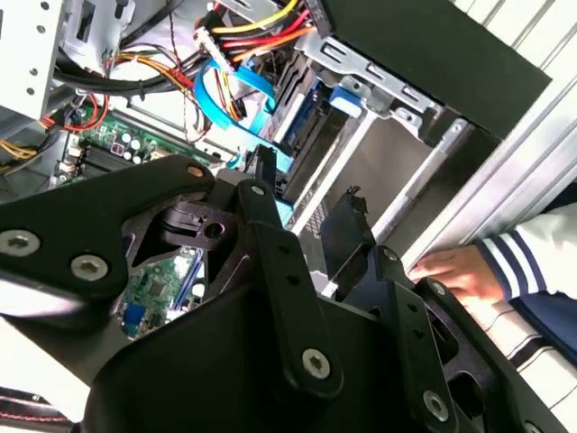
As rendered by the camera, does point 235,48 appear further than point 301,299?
Yes

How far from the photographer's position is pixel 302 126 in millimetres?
202

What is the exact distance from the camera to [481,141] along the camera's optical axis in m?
0.188

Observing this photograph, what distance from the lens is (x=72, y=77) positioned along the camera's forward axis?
8.91 inches

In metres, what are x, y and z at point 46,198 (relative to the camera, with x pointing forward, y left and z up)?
(0.073, 0.049, 0.003)

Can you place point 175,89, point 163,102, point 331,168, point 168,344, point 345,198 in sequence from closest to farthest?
point 168,344
point 345,198
point 331,168
point 175,89
point 163,102

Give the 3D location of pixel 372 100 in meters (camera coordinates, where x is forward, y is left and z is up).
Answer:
(0.193, -0.046, 0.062)

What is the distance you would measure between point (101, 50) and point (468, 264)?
1.400 feet

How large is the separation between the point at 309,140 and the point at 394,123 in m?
0.118

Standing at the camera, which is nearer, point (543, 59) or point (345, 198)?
point (345, 198)

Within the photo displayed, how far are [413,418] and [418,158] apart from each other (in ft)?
0.574

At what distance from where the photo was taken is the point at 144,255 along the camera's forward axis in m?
0.094

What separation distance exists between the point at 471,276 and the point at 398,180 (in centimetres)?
25.4

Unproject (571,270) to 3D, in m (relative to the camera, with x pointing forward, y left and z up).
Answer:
(0.393, -0.316, -0.062)

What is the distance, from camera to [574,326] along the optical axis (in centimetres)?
39.0

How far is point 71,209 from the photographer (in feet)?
0.239

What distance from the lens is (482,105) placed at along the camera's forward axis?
0.178m

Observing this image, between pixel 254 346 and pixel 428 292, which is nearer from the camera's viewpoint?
pixel 254 346

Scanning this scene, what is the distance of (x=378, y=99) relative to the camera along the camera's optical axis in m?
0.193

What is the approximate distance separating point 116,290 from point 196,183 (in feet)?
0.153

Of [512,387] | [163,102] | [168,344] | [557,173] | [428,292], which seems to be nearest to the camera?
[168,344]

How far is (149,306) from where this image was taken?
0.449 metres

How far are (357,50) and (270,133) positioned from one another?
0.079 meters
